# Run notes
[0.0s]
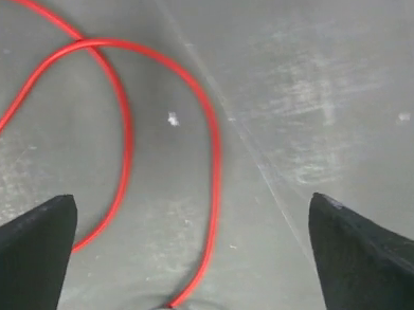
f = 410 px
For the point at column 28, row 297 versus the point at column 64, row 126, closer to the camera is the point at column 28, row 297.
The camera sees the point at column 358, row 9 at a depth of 19 cm.
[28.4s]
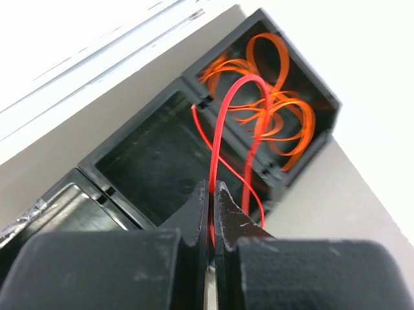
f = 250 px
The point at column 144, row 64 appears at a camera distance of 31 cm.
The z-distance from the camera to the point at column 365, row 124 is 36 cm.
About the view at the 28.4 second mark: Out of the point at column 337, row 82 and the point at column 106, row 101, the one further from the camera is the point at column 337, row 82.
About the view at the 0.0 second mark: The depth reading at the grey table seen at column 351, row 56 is 20 cm.
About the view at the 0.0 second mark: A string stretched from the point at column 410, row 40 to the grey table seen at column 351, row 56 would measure 3 cm.
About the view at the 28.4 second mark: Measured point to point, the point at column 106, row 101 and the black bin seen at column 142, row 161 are 8 cm apart.
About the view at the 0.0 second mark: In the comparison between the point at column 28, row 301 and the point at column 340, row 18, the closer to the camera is the point at column 28, row 301.
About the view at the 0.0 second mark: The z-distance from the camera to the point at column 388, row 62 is 20 cm.
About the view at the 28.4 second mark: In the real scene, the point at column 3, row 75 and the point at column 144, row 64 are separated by 15 cm, point to point.
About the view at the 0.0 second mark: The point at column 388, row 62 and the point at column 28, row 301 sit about 18 cm from each other.
